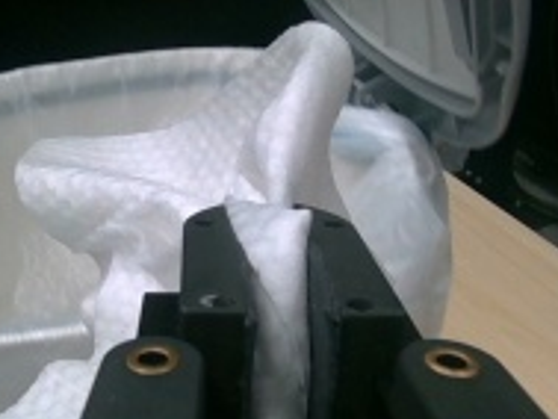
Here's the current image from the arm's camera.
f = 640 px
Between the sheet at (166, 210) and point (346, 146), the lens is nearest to the sheet at (166, 210).
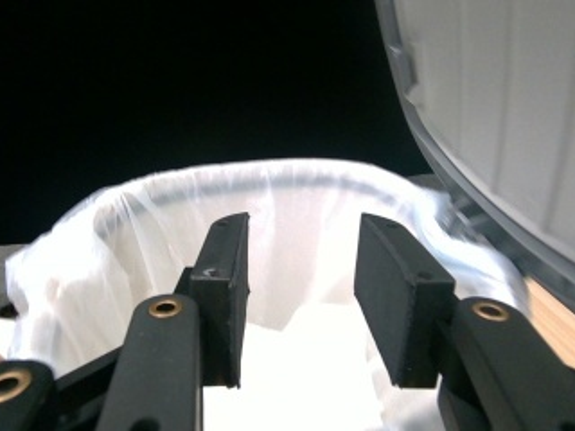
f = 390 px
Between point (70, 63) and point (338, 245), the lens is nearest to point (338, 245).
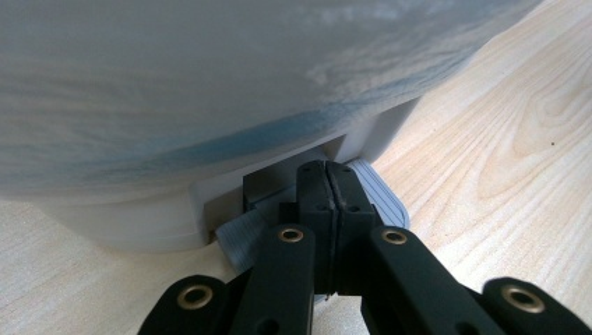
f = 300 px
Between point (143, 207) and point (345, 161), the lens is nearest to point (143, 207).
